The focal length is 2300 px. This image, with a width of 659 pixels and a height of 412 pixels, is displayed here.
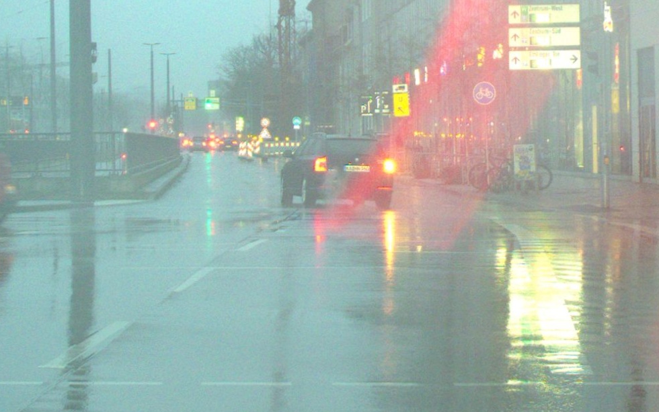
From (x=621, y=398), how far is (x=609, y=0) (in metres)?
9.73

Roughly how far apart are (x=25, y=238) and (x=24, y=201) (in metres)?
0.53

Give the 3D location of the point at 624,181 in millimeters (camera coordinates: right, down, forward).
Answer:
(7250, -592, 56603)

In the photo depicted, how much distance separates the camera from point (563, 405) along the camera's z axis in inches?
2234

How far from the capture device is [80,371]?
543 inches

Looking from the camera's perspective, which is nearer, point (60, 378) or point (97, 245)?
point (60, 378)

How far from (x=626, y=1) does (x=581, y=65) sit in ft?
6.33

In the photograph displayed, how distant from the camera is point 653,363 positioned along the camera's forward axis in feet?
185

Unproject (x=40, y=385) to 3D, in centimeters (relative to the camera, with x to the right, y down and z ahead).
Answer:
(-161, 100, 1290)

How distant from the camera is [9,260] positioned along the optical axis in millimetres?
33139

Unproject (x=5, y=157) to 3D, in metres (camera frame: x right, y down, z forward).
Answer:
(-4.68, -0.70, 33.23)

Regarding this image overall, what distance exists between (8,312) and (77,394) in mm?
20691

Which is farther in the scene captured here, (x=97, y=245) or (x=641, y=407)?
(x=641, y=407)

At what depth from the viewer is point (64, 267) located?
1310 inches

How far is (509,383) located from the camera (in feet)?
186

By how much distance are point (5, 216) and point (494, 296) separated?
25510 millimetres

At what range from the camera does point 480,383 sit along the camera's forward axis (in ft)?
186

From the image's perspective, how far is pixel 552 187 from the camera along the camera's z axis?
56799mm

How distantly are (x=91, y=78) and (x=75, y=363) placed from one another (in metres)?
31.7

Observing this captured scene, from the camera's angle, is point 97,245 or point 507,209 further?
point 507,209

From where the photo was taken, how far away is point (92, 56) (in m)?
45.6

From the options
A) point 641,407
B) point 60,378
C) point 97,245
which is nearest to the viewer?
point 60,378

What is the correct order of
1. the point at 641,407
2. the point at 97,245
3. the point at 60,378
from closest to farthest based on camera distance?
the point at 60,378
the point at 97,245
the point at 641,407
